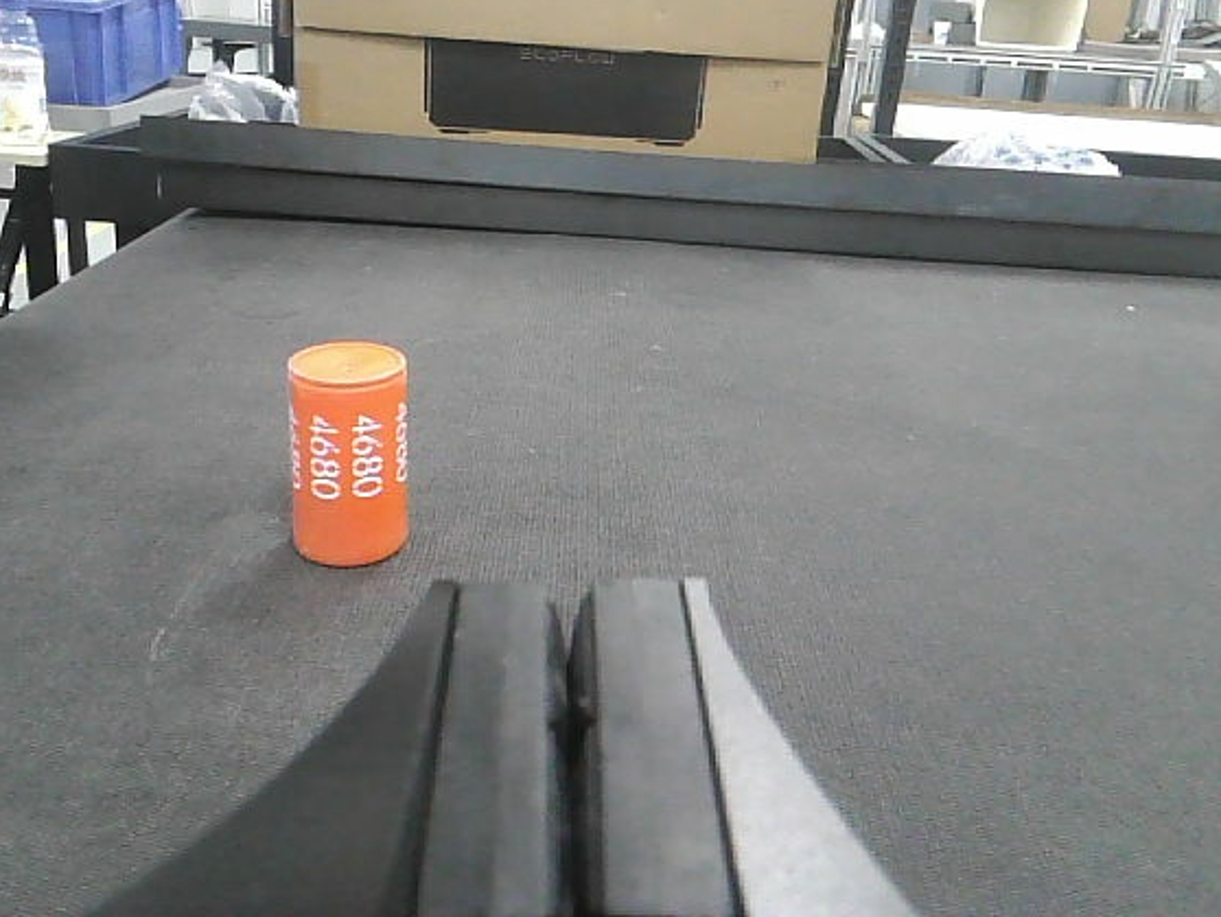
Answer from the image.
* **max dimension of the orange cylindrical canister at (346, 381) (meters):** 0.086
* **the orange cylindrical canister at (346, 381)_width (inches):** 1.7
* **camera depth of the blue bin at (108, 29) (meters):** 1.392
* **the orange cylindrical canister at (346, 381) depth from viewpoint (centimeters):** 39.3
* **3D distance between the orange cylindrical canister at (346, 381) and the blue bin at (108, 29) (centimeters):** 118.6
